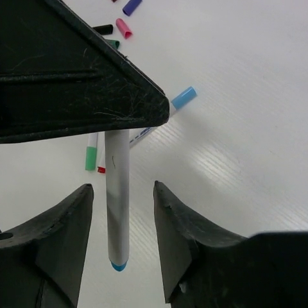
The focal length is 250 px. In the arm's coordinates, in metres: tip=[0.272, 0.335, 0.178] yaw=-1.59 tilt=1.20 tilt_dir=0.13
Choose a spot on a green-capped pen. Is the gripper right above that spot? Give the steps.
Green-capped pen: pixel (91, 157)
Spot straight below the gripper: (122, 188)
Offset right in the image ≈ -0.106 m
Offset up in the image ≈ 0.070 m
Image right, in the arm's axes = (cos(yaw), sin(yaw)) = (cos(-1.59), sin(-1.59)) = (-0.019, -1.000)
Image up, in the arm's axes = (-sin(yaw), cos(yaw)) = (1.000, -0.019)
Move = offset right × image right + offset up × image up = -0.106 × (-0.019, -1.000) + 0.070 × (1.000, -0.019) = (0.072, 0.105) m
Target = tip + move = (0.272, 0.335) + (0.072, 0.105) = (0.344, 0.440) m
Length of the move = √(0.072² + 0.105²) = 0.127 m
Lined up (within 0.02 m)? 0.127 ≥ 0.02, so no
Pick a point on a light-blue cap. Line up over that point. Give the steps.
Light-blue cap: pixel (183, 97)
Spot straight below the gripper: (122, 188)
Offset right in the image ≈ 0.020 m
Offset up in the image ≈ 0.126 m
Image right, in the arm's axes = (cos(yaw), sin(yaw)) = (cos(-1.59), sin(-1.59)) = (-0.019, -1.000)
Image up, in the arm's axes = (-sin(yaw), cos(yaw)) = (1.000, -0.019)
Move = offset right × image right + offset up × image up = 0.020 × (-0.019, -1.000) + 0.126 × (1.000, -0.019) = (0.126, -0.022) m
Target = tip + move = (0.272, 0.335) + (0.126, -0.022) = (0.398, 0.313) m
Length of the move = √(0.126² + (-0.022)²) = 0.128 m
Lined up before moving (within 0.02 m)? 0.128 ≥ 0.02, so no
